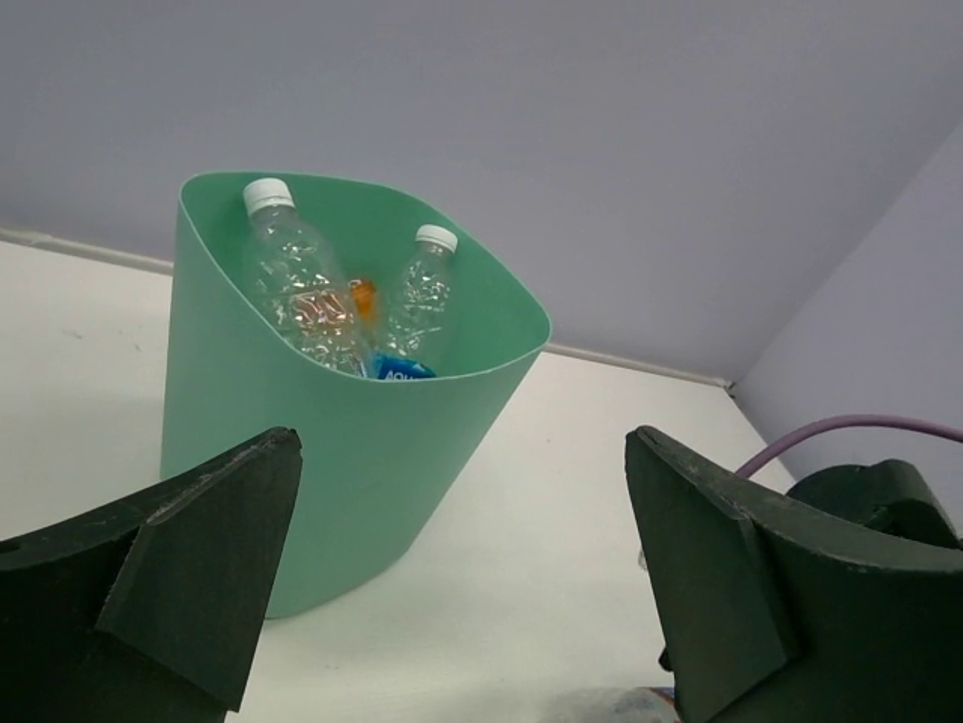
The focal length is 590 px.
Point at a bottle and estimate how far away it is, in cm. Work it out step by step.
Position in the image: (416, 324)
Opposite edges: (383, 300), (449, 305)
Size in pixels = √((449 − 383)² + (305 − 300)²) = 66 px
Physical size ≈ 5.1 cm
Depth = focal length × physical size ÷ size in pixels = 590 × 5.1 ÷ 66 = 45.6 cm
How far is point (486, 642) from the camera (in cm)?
48.9
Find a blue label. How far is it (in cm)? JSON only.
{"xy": [393, 368], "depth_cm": 41.8}
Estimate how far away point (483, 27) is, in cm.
61.6
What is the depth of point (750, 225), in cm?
87.2
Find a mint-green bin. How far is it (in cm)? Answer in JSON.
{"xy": [388, 445], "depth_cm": 32.2}
